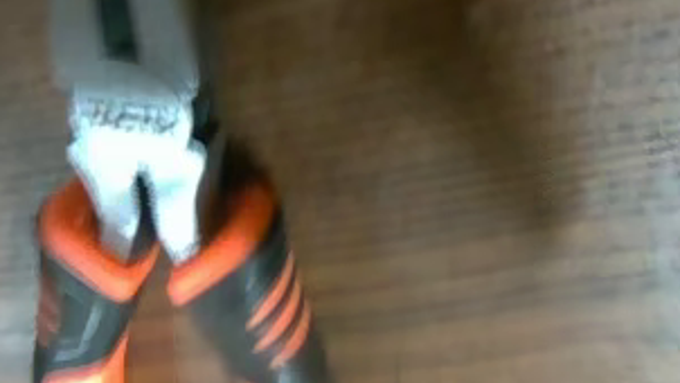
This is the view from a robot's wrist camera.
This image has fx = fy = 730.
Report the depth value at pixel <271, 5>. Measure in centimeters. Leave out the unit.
9.8
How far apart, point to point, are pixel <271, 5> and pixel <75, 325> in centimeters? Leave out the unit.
5.7
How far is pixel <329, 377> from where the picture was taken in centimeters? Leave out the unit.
13.2
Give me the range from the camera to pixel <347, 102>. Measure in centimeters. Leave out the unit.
10.4
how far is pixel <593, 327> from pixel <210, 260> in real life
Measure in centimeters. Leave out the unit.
6.4
